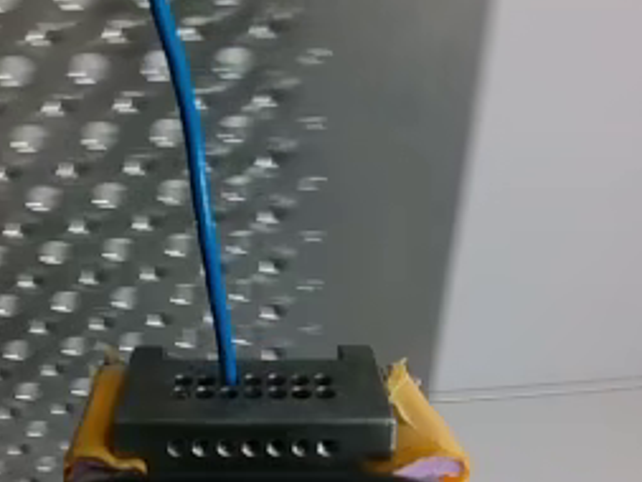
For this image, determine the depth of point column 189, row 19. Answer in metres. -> 0.206 m.
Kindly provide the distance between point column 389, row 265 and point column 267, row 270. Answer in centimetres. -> 4.2 cm.
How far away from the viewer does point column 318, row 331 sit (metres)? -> 0.274 m.
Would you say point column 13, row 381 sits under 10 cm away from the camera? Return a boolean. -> False
